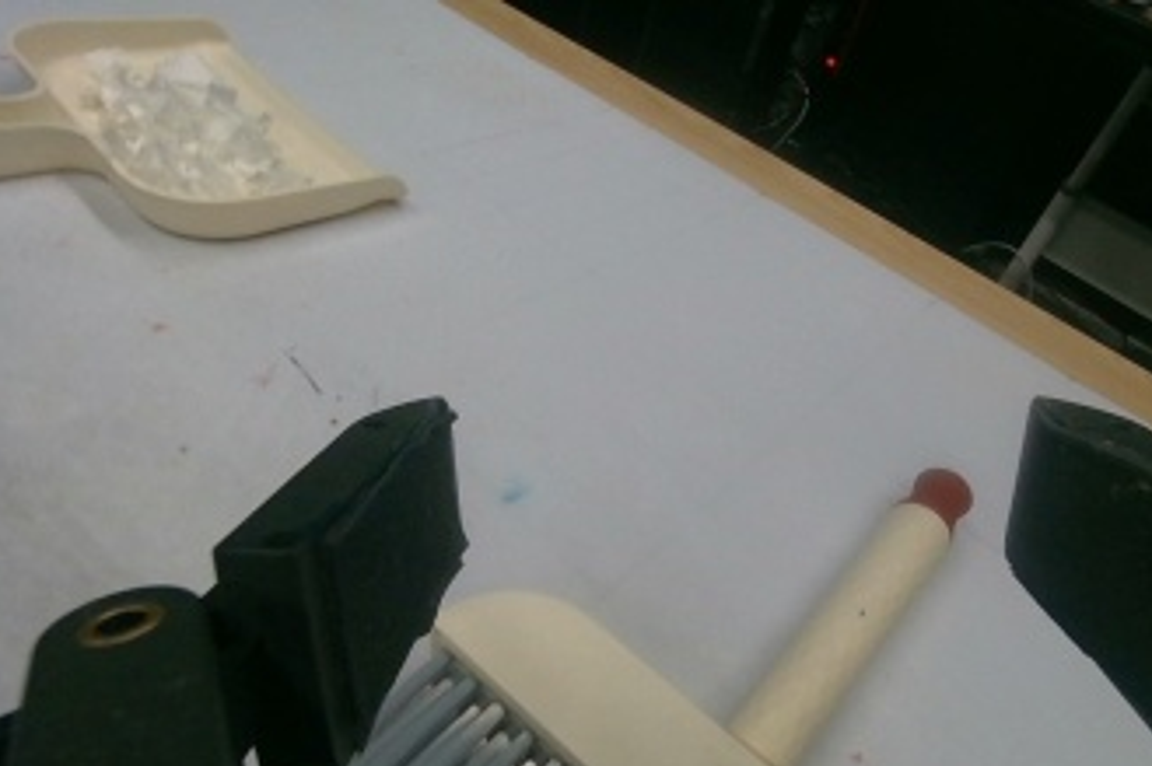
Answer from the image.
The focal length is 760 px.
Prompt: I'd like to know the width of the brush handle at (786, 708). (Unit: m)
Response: The brush handle at (786, 708): about 0.019 meters.

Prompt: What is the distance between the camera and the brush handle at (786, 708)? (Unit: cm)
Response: Estimated at 20.0 centimeters.

